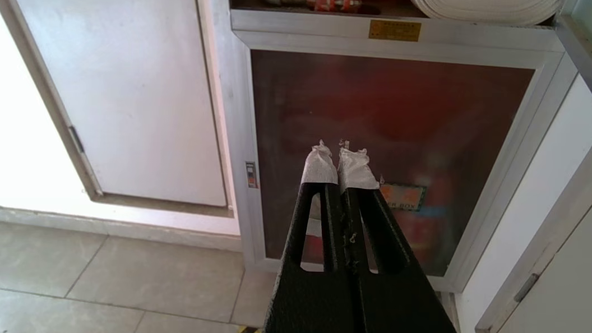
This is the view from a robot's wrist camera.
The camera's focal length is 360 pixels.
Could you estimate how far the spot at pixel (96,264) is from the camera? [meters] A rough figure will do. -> 1.40 meters
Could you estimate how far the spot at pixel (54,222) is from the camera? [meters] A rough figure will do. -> 1.52 meters
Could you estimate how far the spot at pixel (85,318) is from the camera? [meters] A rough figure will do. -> 1.24 meters
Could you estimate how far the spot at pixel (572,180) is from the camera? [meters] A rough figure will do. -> 0.64 meters
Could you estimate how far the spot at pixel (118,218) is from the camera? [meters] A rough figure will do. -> 1.46 meters
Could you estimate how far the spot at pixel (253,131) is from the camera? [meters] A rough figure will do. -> 0.87 meters
